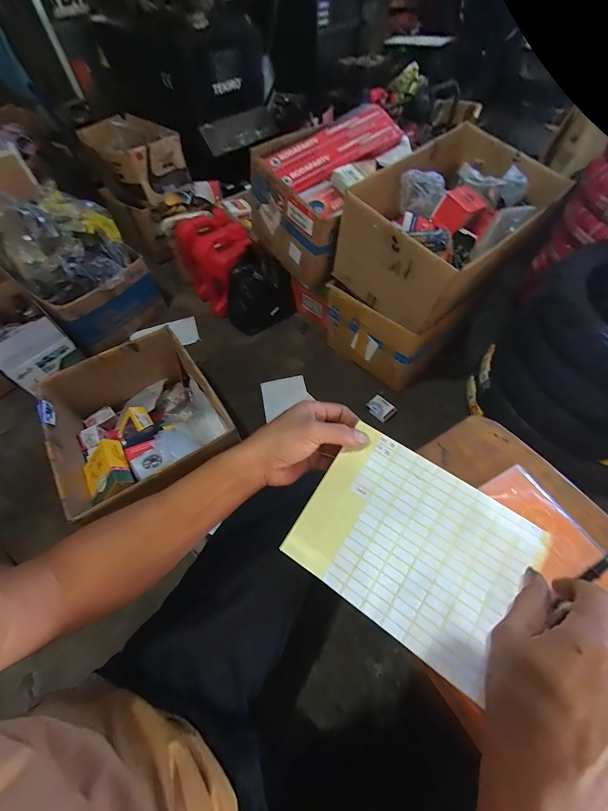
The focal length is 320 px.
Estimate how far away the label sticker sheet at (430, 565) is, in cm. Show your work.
Endpoints: (311, 495), (505, 616)
True size ≈ 22.5 cm
Size in the image = √((505 − 311)² + (616 − 495)²) = 229 px
Depth = focal length × true size / size in the image = 320 × 22.5 / 229 = 31.4 cm
